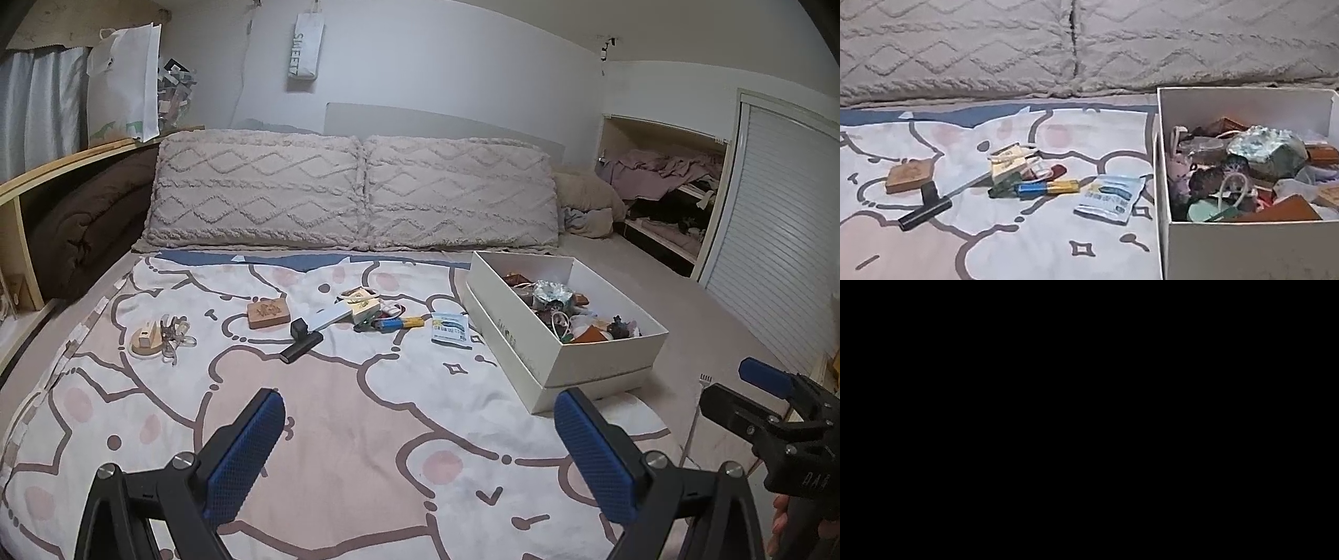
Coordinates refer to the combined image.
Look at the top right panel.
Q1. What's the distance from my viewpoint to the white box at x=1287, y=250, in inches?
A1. about 13.0 inches

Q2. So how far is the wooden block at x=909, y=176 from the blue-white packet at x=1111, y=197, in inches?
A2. about 12.6 inches

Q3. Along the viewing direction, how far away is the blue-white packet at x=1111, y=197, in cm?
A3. about 54.9 centimetres

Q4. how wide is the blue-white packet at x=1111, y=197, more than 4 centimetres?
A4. yes

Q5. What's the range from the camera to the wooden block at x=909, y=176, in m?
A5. about 0.627 metres

